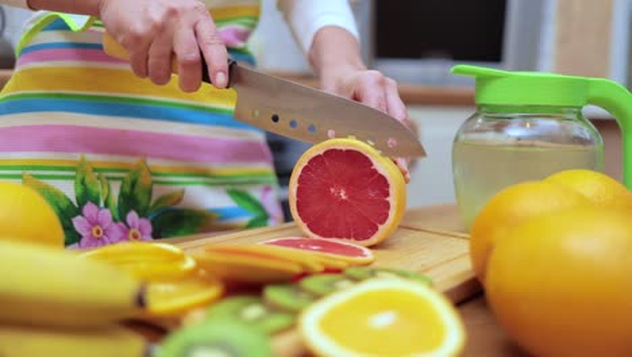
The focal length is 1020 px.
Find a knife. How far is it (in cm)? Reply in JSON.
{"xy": [305, 111], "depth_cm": 91.7}
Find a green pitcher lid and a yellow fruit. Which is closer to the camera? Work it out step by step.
Green pitcher lid: at (525, 87), depth ≈ 87.0 cm
Yellow fruit: at (515, 214), depth ≈ 68.3 cm
Comparison: 68.3 < 87.0
Closer to the camera: yellow fruit
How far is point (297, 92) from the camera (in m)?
0.902
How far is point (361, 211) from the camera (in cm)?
88.7
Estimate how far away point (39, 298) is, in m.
0.552
